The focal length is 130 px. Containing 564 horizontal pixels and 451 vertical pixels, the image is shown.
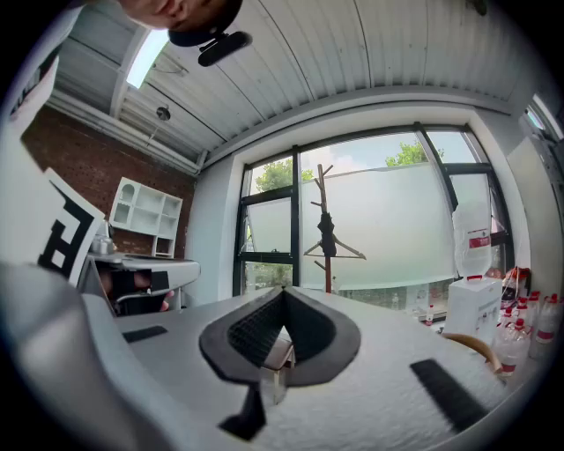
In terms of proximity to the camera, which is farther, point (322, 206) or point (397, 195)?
point (397, 195)

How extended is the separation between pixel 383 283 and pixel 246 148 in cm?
241.7

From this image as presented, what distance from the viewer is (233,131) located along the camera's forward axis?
70.23 inches

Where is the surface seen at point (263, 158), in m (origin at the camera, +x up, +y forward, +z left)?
(1.043, 2.025, 0.313)

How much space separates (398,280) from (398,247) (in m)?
0.315

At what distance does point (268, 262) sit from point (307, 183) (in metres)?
1.095

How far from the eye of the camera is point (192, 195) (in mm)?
2355

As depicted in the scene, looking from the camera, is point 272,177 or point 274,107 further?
point 272,177

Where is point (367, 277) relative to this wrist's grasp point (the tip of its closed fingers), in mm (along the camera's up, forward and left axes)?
(-472, 996, -810)

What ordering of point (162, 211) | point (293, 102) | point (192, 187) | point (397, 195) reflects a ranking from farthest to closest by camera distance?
point (192, 187)
point (162, 211)
point (293, 102)
point (397, 195)

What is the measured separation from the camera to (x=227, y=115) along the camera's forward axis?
148.8 cm

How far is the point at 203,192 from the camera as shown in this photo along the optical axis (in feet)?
7.157

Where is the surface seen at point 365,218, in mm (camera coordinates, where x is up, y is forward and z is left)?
(35, 1220, -827)

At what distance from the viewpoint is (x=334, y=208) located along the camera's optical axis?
54.99 inches

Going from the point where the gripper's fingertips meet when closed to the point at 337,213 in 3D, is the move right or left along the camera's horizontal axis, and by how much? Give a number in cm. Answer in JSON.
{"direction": "right", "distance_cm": 59.5}

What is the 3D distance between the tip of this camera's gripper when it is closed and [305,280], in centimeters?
140.0

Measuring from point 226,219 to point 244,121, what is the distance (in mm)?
1445

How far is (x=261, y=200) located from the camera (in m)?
1.828

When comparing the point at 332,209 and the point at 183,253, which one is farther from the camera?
the point at 183,253

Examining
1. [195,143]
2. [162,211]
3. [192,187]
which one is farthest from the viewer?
[192,187]

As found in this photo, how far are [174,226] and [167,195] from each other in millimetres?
521

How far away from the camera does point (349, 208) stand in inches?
51.97

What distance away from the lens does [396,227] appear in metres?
1.053

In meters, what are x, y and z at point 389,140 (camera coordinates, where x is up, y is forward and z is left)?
(0.997, 1.212, -1.287)

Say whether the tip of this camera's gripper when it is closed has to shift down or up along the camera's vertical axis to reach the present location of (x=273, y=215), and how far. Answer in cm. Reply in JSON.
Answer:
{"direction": "up", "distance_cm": 14.6}

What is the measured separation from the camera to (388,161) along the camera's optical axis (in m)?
1.194

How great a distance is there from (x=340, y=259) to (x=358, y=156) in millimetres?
1215
